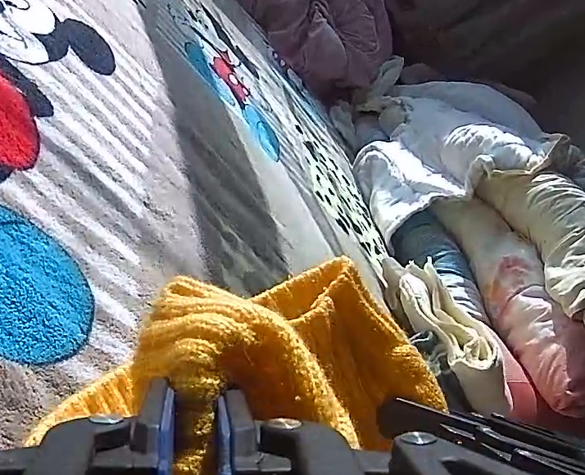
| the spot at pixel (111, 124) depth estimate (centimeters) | 38.1 |
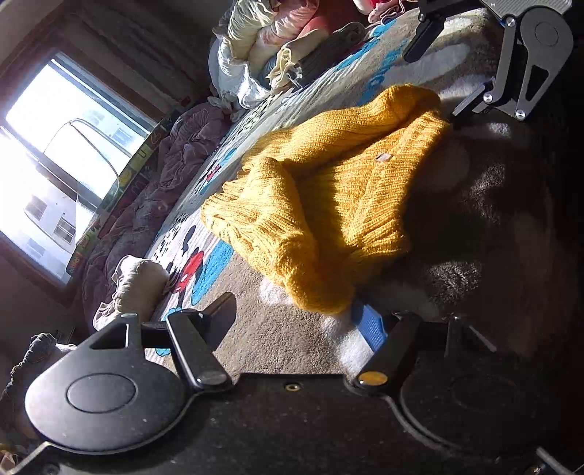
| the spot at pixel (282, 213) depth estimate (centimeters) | 17.0 |
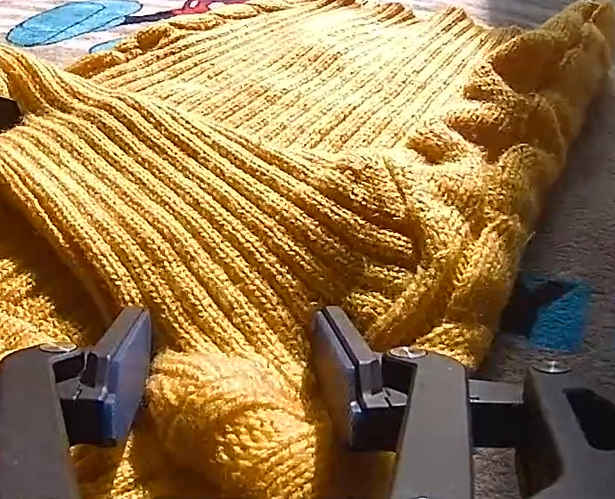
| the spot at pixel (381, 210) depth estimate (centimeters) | 18.1 |
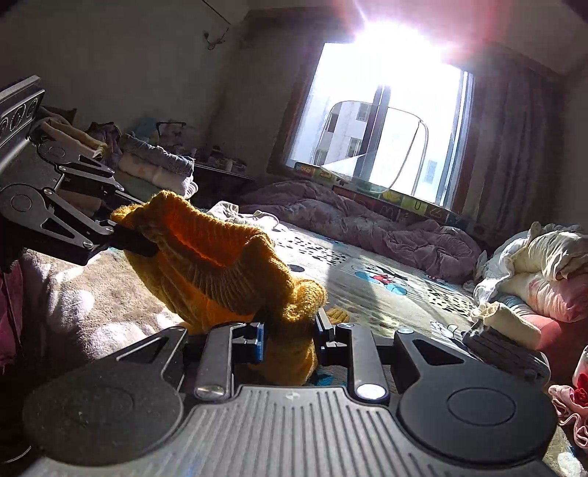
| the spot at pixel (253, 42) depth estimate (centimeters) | 214.5 |
